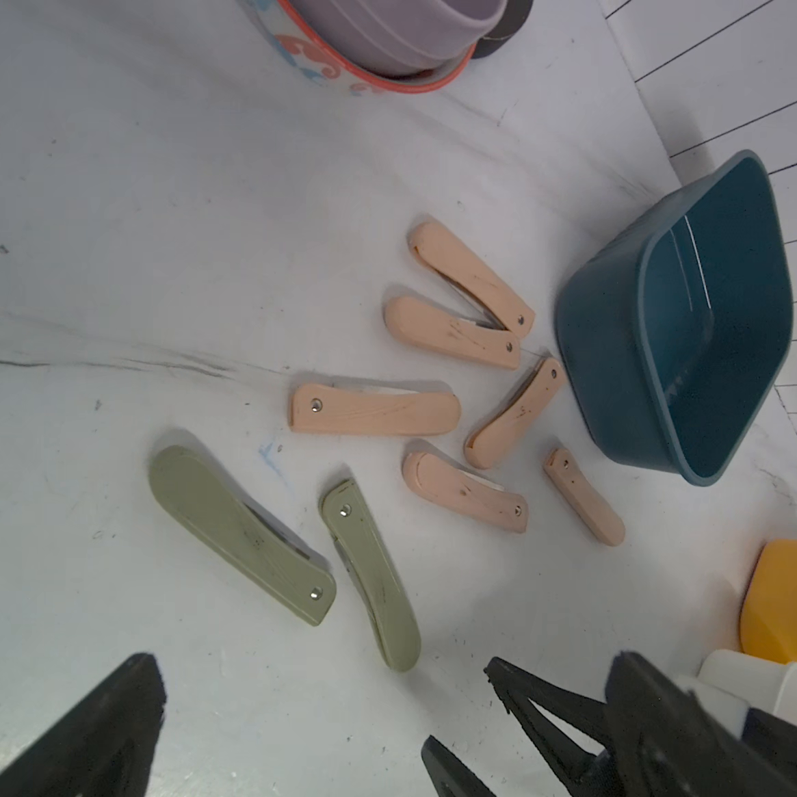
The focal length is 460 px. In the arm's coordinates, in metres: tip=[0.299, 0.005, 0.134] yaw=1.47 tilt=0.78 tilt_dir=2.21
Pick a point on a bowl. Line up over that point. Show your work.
Bowl: pixel (293, 35)
Spot straight below the gripper: (210, 552)
Gap right in the image ≈ 0.018 m
Gap up in the image ≈ 0.183 m
Image right, in the arm's axes = (cos(yaw), sin(yaw)) = (cos(1.47), sin(1.47)) = (0.101, 0.995)
Image up, in the arm's axes = (-sin(yaw), cos(yaw)) = (-0.995, 0.101)
Move = gap right × image right + gap up × image up = 0.018 × (0.101, 0.995) + 0.183 × (-0.995, 0.101) = (-0.180, 0.036) m
Goal = tip + move = (0.299, 0.005) + (-0.180, 0.036) = (0.119, 0.041) m
Length of the move = √((-0.180)² + 0.036²) = 0.184 m
Lined up before the move (within 0.02 m)? 0.184 ≥ 0.02, so no
